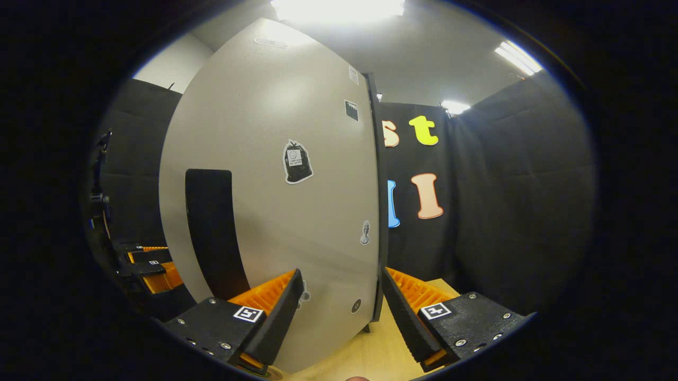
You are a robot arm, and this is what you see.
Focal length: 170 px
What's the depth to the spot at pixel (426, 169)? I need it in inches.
37.9
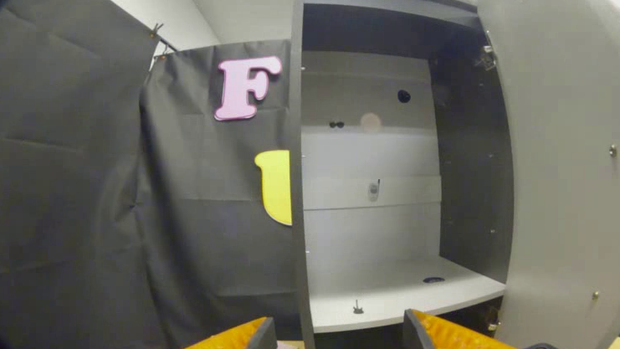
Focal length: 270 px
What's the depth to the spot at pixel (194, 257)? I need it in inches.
41.7
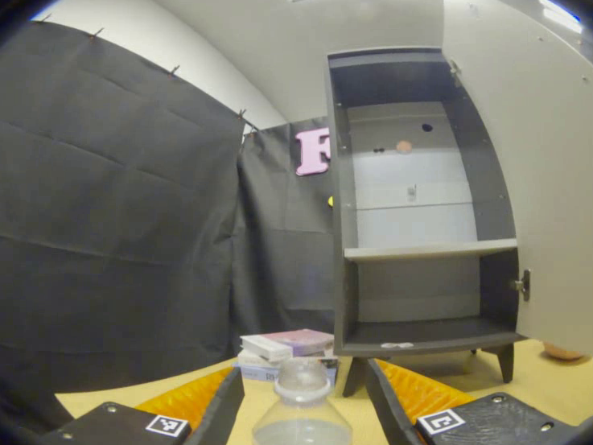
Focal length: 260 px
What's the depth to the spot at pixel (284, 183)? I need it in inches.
56.0
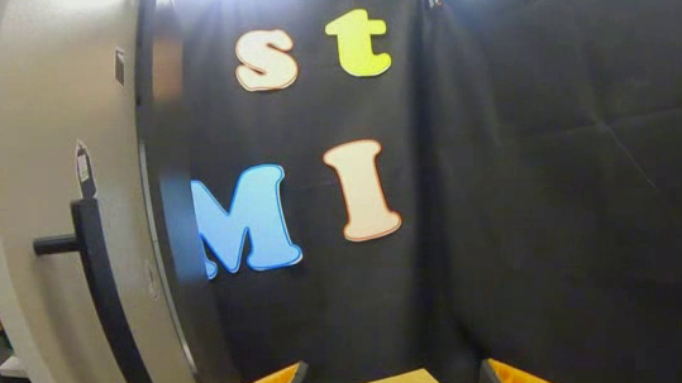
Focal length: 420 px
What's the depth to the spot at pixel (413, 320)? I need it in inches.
41.3
